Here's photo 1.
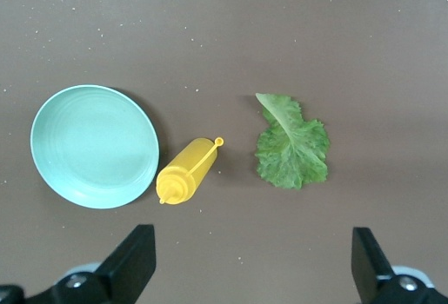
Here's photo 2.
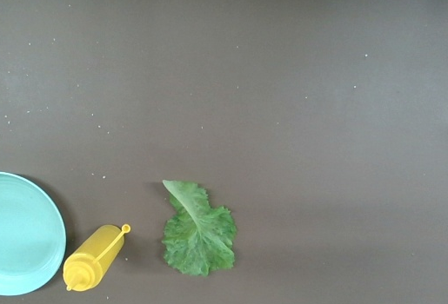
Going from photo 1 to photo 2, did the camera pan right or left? Right
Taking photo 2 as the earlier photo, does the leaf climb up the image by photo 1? Yes
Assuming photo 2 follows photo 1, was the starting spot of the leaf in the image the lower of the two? No
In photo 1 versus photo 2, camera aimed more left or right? Left
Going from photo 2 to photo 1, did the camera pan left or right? Left
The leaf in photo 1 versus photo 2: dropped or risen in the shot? Risen
